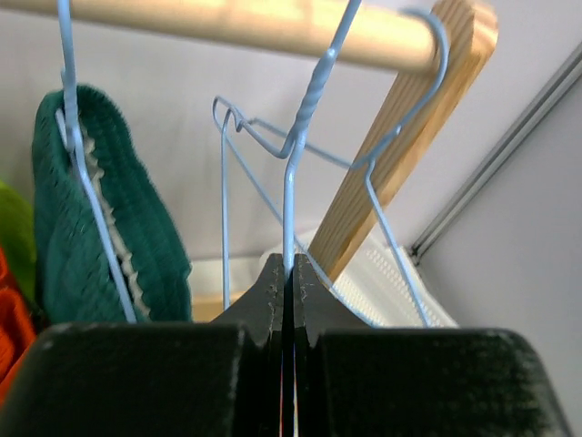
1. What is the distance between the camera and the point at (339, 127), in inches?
~21.9 inches
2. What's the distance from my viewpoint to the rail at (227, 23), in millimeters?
~156 millimeters
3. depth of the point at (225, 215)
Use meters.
~0.625 meters
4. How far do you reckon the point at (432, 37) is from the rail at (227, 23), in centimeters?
~10.7 centimeters
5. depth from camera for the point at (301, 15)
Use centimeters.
~16.2 centimeters
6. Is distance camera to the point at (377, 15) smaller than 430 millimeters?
yep
